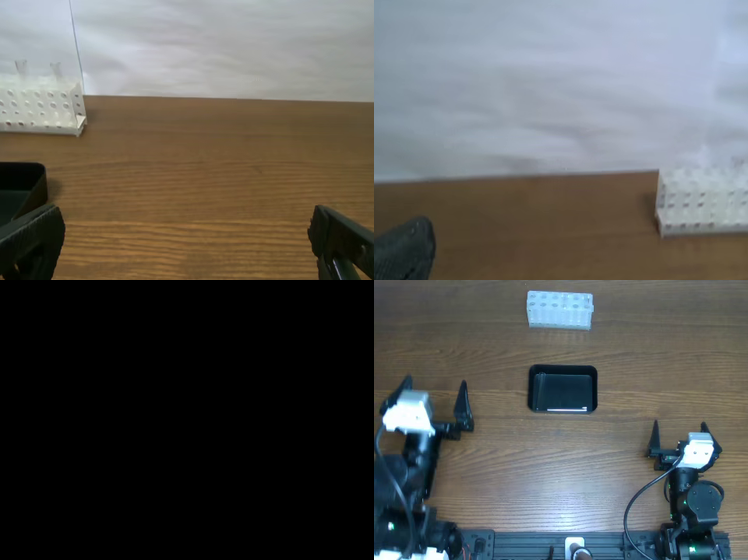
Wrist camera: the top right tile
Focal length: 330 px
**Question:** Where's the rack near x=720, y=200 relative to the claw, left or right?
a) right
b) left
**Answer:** a

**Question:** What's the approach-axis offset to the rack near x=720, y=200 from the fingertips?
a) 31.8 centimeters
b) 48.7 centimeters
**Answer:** a

